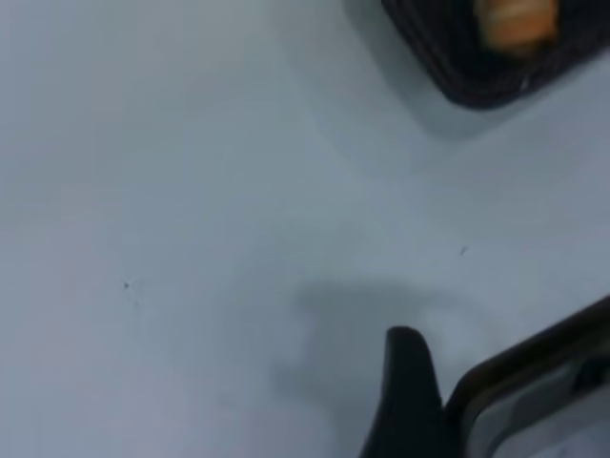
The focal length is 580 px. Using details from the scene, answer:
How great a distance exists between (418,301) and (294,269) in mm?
110

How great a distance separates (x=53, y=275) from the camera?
523 millimetres

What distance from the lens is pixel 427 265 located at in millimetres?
495

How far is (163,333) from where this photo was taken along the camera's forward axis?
20.14 inches

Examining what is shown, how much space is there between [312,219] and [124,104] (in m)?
0.20

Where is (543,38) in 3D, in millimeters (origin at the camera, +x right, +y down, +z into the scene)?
(177, -151, 450)

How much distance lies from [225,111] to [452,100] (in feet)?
0.64

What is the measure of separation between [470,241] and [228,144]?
0.738ft

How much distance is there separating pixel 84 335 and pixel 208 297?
11.5cm

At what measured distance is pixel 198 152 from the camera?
0.52 meters

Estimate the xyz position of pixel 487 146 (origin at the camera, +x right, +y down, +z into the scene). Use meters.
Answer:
(0.148, -0.076, 0.494)

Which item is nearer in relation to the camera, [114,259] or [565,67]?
[565,67]

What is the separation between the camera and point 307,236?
1.655ft

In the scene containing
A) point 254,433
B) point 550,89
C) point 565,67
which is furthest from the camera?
point 550,89

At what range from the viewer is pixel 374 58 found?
506 millimetres

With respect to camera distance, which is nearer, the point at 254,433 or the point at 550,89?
the point at 254,433

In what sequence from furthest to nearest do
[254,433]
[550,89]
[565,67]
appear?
[550,89], [565,67], [254,433]

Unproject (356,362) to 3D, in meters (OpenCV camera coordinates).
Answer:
(0.039, 0.107, 0.496)

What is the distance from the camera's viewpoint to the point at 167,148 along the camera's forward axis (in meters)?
0.52

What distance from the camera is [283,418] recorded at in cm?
9.5

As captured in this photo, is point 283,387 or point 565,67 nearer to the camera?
point 283,387

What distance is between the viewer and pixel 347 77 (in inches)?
19.98

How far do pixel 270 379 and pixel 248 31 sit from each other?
0.30 metres
